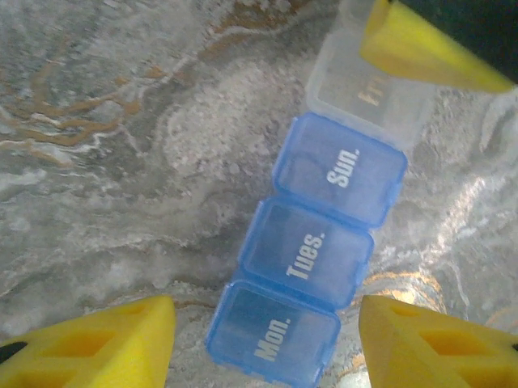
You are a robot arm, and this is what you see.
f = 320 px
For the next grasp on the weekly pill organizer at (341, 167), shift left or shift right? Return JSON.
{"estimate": "right"}
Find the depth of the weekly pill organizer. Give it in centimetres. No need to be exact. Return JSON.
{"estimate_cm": 10}
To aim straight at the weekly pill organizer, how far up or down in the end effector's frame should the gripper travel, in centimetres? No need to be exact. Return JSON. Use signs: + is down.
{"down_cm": -4}
